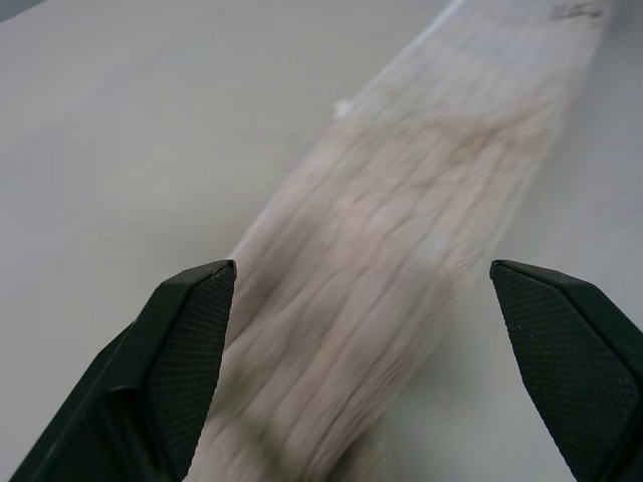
How far from the camera would you say point 501,283 is? Measure in cm. Just the number.
10.2
Estimate the real-world distance between point 175,320 and point 501,283. Measure in cm. Just the number.
7.9
So how far away from us is point 567,459 in this picture? Measure in cm. Just the number.
7.4
depth from camera for point 175,320
Measure in cm. Just the number.
6.8
depth from camera for point 586,414
Measure in cm. Just the number.
6.8
the depth at point 573,399? Measure in cm. Just the number.
7.2
Estimate the distance from the camera to point 185,408. Measure in cm. Just the number.
7.0
Please report the distance between the lens and point 162,457. Measure in cm. Just the number.
6.4
